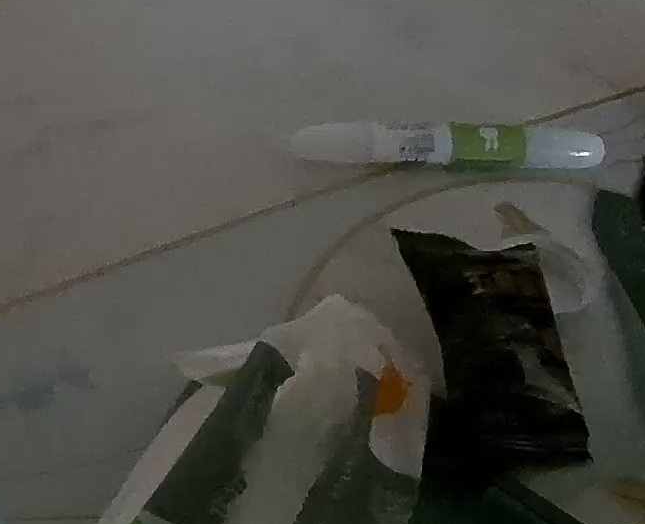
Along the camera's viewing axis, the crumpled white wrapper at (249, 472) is 5.9in out.
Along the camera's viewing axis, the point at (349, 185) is 11.9in out.
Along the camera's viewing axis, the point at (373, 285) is 10.4in out.
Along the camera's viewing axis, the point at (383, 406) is 7.8in out.
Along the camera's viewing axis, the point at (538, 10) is 18.2in out.
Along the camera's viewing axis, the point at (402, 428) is 7.9in out.
